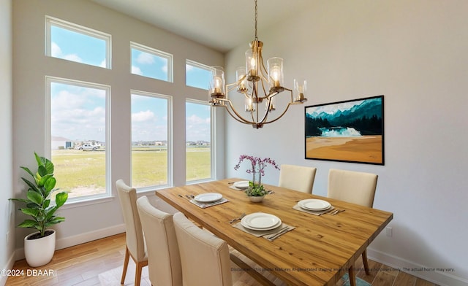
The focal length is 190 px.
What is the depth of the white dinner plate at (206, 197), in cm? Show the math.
Edges: (193, 198), (222, 196)
Actual span ≈ 28.1 cm
Span in pixels = √((222 − 193)² + (198 − 196)²) = 29 px
Distance from the camera = focal length × actual span ÷ span in pixels = 190 × 28.1 ÷ 29 = 184.1 cm
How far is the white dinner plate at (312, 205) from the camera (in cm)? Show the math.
Edges: (297, 203), (331, 206)
Actual span ≈ 29.2 cm
Span in pixels = √((331 − 297)² + (206 − 203)²) = 34 px
Distance from the camera = focal length × actual span ÷ span in pixels = 190 × 29.2 ÷ 34 = 163.2 cm
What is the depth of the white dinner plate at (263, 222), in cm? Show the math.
Edges: (240, 220), (282, 222)
Actual span ≈ 28.8 cm
Span in pixels = √((282 − 240)² + (222 − 220)²) = 42 px
Distance from the camera = focal length × actual span ÷ span in pixels = 190 × 28.8 ÷ 42 = 130.3 cm
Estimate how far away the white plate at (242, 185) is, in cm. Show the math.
Edges: (233, 184), (249, 184)
Actual span ≈ 19.7 cm
Span in pixels = 249 − 233 = 16 px
Distance from the camera = focal length × actual span ÷ span in pixels = 190 × 19.7 ÷ 16 = 233.9 cm
